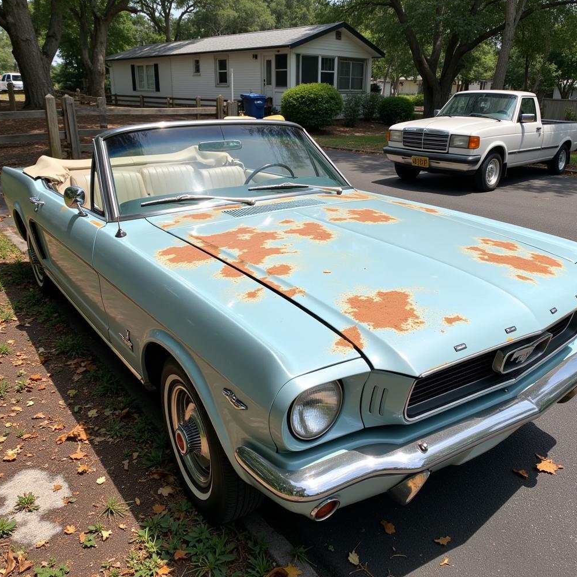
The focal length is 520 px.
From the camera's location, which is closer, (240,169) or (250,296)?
(250,296)

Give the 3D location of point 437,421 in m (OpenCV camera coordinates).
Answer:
(0.59, 0.52, 2.05)

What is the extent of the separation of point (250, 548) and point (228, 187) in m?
2.20

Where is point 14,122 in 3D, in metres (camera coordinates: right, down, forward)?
(-10.91, -6.62, 20.84)

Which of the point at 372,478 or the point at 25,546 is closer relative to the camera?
the point at 372,478

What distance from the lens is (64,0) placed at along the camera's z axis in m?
27.0

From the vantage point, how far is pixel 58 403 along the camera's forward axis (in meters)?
3.41

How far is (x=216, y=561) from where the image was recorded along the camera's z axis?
7.31ft

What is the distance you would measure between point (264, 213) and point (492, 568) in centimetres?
220

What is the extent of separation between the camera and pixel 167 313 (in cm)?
230

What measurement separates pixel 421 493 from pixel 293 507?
1134 millimetres

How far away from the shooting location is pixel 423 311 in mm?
2072

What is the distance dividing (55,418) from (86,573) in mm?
1279

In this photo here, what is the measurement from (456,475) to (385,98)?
962 inches

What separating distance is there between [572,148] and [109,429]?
13013 millimetres

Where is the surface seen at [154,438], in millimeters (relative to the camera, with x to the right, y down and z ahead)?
(-775, 866, 3024)

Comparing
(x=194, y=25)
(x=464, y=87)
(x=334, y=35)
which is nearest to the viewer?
(x=334, y=35)

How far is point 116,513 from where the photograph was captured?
2.50 meters

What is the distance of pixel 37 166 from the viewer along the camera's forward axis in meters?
4.96

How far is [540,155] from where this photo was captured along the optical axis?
11.6 meters

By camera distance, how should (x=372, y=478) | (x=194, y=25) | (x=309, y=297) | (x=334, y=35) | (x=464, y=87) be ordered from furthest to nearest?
1. (x=194, y=25)
2. (x=464, y=87)
3. (x=334, y=35)
4. (x=309, y=297)
5. (x=372, y=478)

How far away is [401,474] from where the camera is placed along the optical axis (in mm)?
1850
